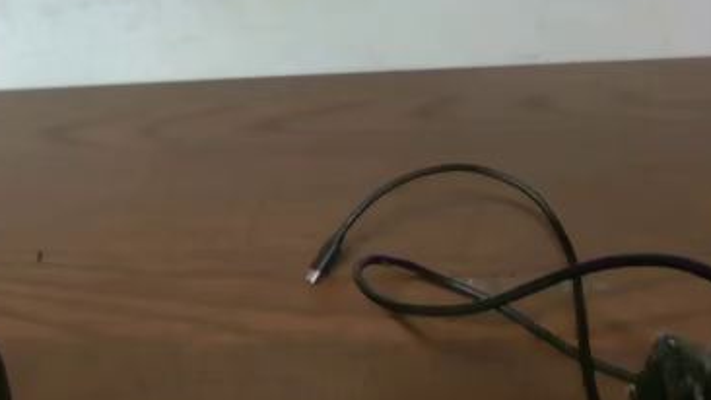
0.8 m: is the point at column 414, row 247 farther than that from the camera?
Answer: no
Please tell me the depth of the point at column 216, row 164 as seen from the camera. Answer in a sentence.
Answer: Seen from the camera, the point at column 216, row 164 lies at a depth of 0.49 m.
Let me know whether the point at column 70, row 199 is farther from the camera than 0.89 m.
Answer: no
I'm trying to tell which is farther from the camera, the point at column 562, row 375 or the point at column 72, row 55. Answer in a sentence.
Answer: In terms of distance to the camera, between the point at column 562, row 375 and the point at column 72, row 55 the larger belongs to the point at column 72, row 55.
Camera-to-point at column 607, row 127 range? Answer in a sentence.
Answer: Measured from the camera, the point at column 607, row 127 is 0.50 m away.
